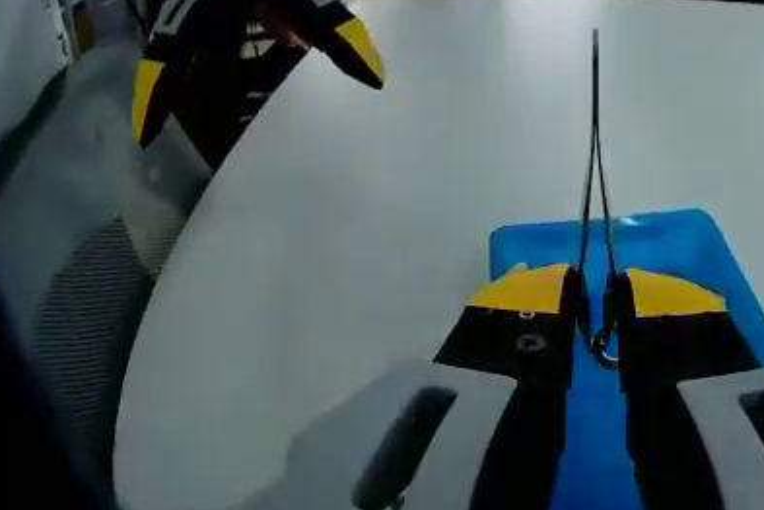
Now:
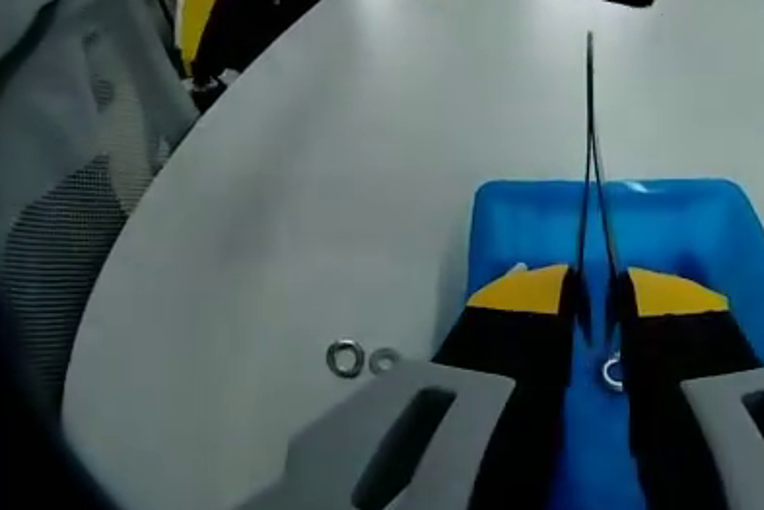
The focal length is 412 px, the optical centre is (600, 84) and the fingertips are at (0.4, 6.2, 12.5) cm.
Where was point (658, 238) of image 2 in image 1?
[643, 260]
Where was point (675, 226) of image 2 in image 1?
[656, 252]
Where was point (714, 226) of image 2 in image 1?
[688, 251]
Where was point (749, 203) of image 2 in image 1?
[718, 229]
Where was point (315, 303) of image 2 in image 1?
[350, 341]
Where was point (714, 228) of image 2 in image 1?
[688, 252]
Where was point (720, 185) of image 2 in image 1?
[693, 215]
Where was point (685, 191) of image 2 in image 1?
[662, 223]
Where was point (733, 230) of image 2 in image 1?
[704, 253]
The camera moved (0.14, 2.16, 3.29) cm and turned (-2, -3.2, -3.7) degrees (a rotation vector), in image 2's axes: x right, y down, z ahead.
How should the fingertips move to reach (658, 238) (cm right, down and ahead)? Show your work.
Match in image 1: (643, 260)
Lens distortion: too large to triangulate
Estimated depth ≈ 19.3 cm
Right of the camera ≈ 2.9 cm
Down from the camera ≈ 7.6 cm
Offset = (right, down, depth) - fingertips = (2.9, 7.6, 19.3) - (0.4, 6.2, 12.5) = (2.5, 1.4, 6.8) cm
Would closing now pinch that exact spot? no
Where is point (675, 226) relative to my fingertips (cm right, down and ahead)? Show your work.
Match in image 1: (656, 252)
Lens distortion: too large to triangulate
Estimated depth ≈ 19.1 cm
Right of the camera ≈ 3.7 cm
Down from the camera ≈ 7.0 cm
Offset = (right, down, depth) - fingertips = (3.7, 7.0, 19.1) - (0.4, 6.2, 12.5) = (3.3, 0.8, 6.6) cm
Would closing now pinch that exact spot? no
